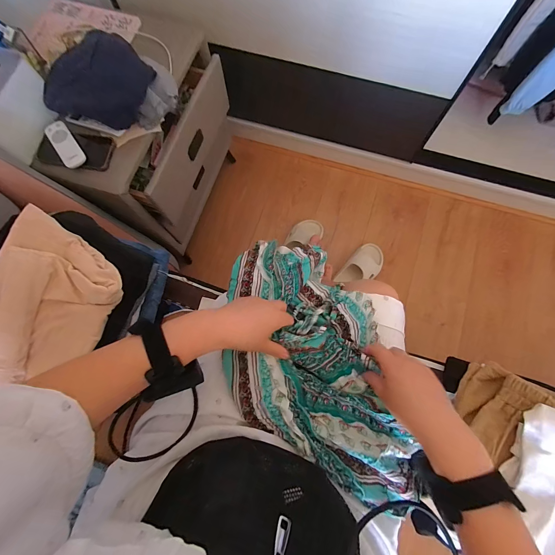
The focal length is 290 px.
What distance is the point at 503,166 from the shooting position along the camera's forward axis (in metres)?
1.122

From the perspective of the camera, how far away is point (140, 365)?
0.291 m

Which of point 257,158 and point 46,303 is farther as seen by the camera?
point 257,158

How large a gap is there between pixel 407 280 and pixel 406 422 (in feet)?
2.525

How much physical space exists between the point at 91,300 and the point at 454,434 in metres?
0.439

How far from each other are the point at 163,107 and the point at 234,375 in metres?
0.555

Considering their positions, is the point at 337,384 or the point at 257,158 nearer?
the point at 337,384

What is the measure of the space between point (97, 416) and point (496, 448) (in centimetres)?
46.9

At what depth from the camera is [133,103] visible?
22.37 inches

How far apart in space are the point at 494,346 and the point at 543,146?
75.0cm

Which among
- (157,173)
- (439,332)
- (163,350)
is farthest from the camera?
(439,332)

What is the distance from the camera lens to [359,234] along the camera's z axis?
3.353ft

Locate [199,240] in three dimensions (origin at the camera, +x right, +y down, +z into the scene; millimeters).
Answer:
(-274, -128, 1003)

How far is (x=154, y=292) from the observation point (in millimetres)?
459

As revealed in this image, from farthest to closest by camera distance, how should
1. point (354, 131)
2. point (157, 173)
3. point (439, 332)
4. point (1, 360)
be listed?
point (354, 131) → point (439, 332) → point (157, 173) → point (1, 360)

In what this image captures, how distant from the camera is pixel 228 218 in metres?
1.051

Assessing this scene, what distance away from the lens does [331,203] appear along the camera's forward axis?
1.060 meters

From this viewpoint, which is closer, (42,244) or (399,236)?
(42,244)

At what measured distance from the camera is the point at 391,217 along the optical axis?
1.042m

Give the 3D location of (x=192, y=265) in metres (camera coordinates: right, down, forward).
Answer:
(-0.286, -0.039, 0.962)

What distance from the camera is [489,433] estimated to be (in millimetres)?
372

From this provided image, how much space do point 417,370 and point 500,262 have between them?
911 mm

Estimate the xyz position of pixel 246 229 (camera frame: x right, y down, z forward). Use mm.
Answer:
(-111, -174, 1040)
